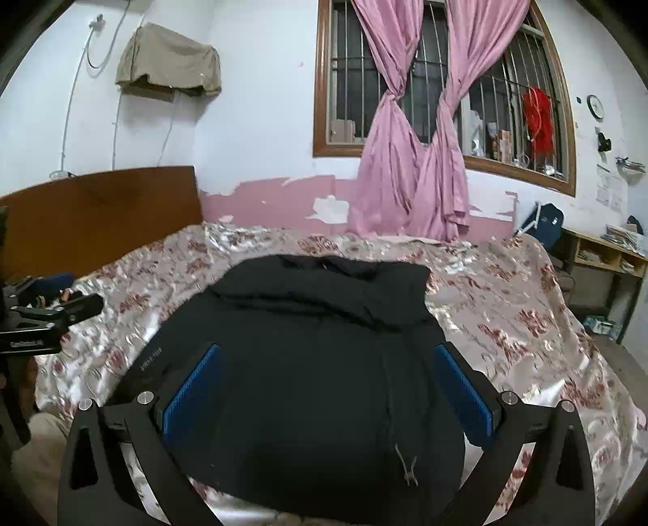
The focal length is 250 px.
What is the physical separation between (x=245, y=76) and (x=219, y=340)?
171.3 centimetres

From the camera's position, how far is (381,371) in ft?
1.042

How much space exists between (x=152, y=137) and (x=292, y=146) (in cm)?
90.3

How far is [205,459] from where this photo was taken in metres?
0.182

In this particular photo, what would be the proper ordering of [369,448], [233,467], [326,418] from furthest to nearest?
1. [326,418]
2. [369,448]
3. [233,467]

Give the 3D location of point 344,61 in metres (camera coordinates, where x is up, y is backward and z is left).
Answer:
(1.323, -1.124, -0.118)

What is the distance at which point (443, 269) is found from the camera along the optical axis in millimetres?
927

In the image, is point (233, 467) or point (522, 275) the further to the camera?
point (522, 275)

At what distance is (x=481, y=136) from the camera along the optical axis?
1093 mm

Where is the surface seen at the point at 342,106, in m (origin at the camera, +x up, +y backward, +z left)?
(1.007, -1.253, -0.100)

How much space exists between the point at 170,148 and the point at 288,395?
1666mm

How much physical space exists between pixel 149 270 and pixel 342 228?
1063mm

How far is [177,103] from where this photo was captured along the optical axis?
45.84 inches

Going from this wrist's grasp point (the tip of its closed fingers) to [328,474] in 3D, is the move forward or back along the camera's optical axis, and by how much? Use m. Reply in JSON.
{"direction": "forward", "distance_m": 0.053}

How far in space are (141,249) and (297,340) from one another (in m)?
1.188

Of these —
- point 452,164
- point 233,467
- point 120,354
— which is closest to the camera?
point 233,467

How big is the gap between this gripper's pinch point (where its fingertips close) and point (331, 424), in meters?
0.170

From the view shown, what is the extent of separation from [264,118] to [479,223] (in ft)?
4.734

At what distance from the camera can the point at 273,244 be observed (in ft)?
3.798

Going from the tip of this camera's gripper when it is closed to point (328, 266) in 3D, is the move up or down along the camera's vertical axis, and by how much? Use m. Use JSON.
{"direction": "up", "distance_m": 0.055}

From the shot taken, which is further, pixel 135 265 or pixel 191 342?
pixel 135 265

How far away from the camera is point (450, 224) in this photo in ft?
3.963

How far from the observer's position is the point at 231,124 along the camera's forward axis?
4.465 ft

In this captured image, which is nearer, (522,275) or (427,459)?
(427,459)

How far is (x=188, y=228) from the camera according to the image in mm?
1377

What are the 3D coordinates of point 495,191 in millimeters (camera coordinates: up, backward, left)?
(471, -1126, -973)

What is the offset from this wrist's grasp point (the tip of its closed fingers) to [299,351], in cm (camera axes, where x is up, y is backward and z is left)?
(-7.9, -22.5, 3.9)
